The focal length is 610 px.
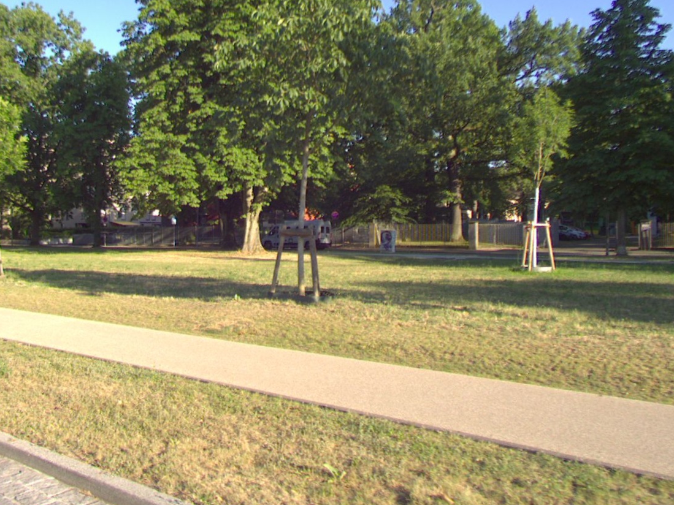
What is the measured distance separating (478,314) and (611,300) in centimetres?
305

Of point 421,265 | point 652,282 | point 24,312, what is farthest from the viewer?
point 421,265

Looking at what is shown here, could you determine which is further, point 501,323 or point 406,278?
point 406,278

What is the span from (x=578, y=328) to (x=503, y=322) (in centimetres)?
83

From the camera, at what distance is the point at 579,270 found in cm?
1908

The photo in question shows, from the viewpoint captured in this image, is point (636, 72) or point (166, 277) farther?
point (636, 72)

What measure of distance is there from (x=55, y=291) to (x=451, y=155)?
1592 inches

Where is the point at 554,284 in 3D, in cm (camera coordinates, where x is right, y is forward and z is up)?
(487, 1504, -68)

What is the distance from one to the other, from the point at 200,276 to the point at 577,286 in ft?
31.3

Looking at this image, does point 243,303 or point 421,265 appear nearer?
point 243,303

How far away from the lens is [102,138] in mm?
48001

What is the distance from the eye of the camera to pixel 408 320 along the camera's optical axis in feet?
27.4

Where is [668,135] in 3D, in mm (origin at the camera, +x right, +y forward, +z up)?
(12058, 24762, 4256)

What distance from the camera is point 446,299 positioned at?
11.2m

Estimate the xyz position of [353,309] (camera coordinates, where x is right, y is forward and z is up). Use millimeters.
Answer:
(210, 9066, -801)

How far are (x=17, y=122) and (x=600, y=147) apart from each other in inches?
895

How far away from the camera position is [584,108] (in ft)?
86.6

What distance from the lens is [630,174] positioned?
25717 mm

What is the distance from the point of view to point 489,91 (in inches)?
1639

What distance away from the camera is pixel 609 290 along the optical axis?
13613mm

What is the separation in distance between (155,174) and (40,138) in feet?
103

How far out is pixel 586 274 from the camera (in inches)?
704

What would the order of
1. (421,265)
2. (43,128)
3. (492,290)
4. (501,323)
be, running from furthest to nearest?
(43,128) > (421,265) > (492,290) > (501,323)
